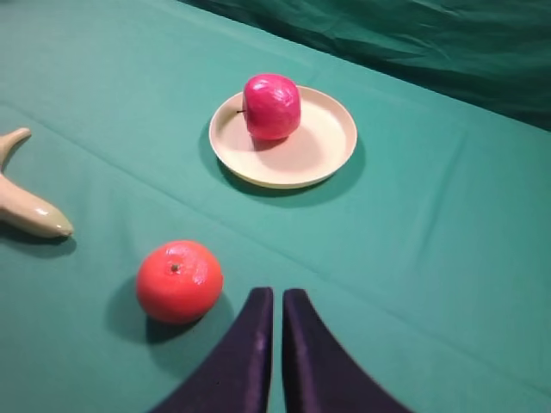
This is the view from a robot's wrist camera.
the yellow plate at (327, 146) depth (from camera): 0.541m
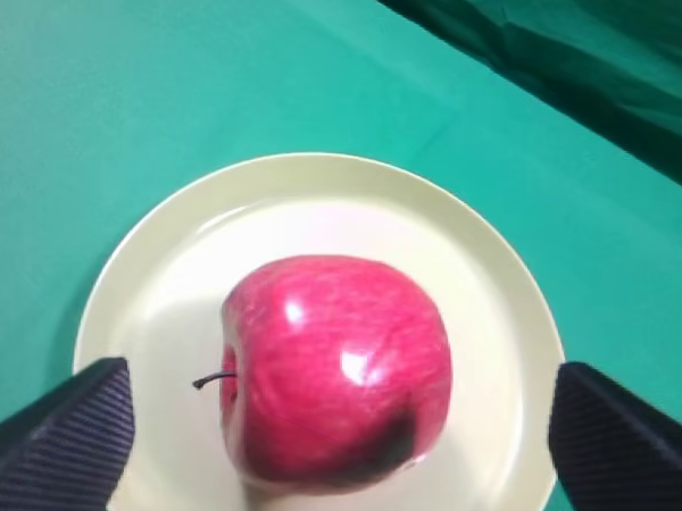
the surface at (666, 311) depth (from camera): 0.271m
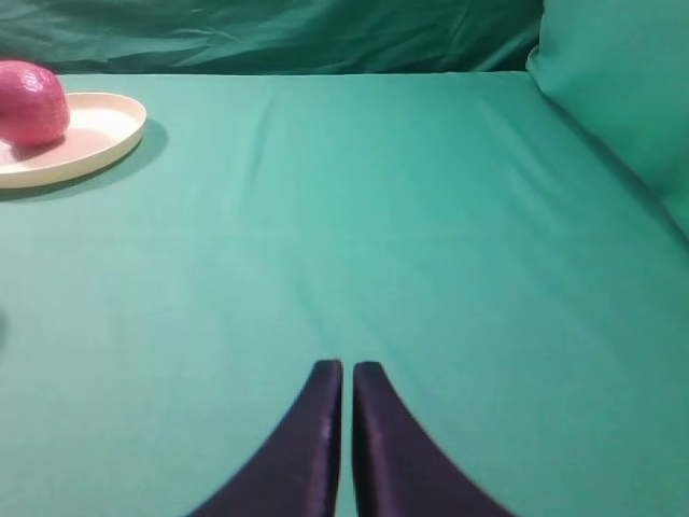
the surface at (194, 163) depth (from camera): 0.499m
